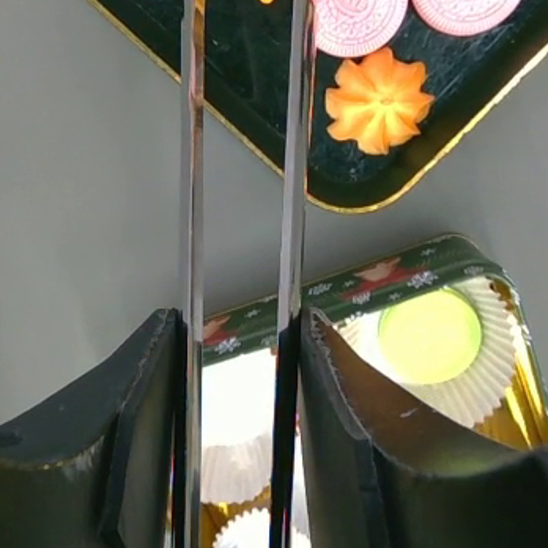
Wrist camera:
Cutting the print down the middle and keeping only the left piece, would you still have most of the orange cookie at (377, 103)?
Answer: no
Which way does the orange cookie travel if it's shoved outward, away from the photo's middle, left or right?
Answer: right
